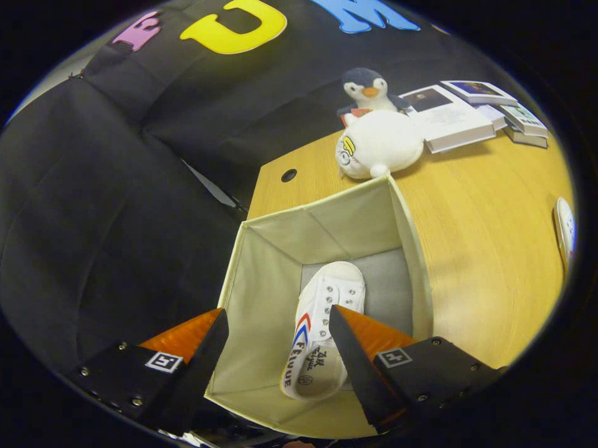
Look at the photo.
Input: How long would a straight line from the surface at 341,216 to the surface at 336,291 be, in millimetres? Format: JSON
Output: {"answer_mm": 117}
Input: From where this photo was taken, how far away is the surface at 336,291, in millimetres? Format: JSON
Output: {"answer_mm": 259}
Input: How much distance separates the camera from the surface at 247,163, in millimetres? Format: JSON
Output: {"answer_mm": 821}
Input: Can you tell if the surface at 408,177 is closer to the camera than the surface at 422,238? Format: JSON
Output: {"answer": false}
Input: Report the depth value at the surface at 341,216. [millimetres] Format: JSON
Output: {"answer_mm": 229}
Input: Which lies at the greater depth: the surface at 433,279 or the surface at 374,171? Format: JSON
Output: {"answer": "surface at 374,171"}
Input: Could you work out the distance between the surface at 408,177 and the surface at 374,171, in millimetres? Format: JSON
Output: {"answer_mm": 79}
